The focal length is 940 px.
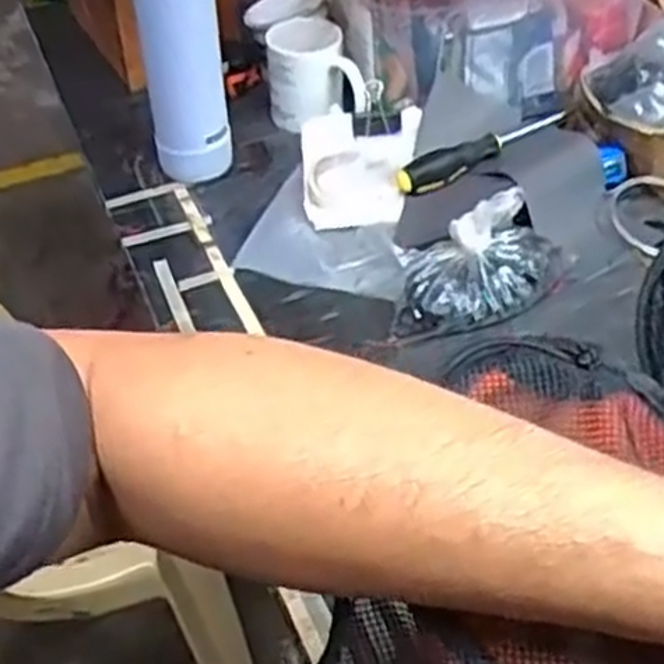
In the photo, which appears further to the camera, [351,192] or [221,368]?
[351,192]

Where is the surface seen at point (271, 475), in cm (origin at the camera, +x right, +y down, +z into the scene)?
(-1.9, 4.5, 29.3)

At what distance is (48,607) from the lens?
100.1cm

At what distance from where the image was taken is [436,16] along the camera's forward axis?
90.4cm

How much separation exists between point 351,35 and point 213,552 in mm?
775

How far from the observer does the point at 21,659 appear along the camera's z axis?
1.433 meters

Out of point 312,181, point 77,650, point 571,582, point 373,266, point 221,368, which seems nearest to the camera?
point 571,582

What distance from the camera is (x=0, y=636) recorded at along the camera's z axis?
142.7 centimetres

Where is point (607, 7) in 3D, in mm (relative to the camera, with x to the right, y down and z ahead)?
(282, -332, 964)

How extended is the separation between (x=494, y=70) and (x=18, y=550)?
2.606ft

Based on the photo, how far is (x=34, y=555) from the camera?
314 millimetres

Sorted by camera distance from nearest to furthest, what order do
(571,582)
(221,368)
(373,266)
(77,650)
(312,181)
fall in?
(571,582), (221,368), (373,266), (312,181), (77,650)

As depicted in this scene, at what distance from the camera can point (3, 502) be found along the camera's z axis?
285 millimetres

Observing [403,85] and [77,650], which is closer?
[403,85]

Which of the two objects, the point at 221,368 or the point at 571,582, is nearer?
the point at 571,582

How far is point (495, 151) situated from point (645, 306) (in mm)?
542

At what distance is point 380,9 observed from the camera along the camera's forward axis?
89.0 cm

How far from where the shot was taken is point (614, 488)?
10.15 inches

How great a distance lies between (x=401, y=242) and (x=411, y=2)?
22.7 centimetres

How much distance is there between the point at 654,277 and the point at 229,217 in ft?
1.993

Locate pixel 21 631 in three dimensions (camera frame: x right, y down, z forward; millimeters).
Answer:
(-473, 456, 1437)

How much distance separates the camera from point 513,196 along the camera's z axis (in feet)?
2.572

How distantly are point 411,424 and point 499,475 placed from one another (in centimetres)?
3.3
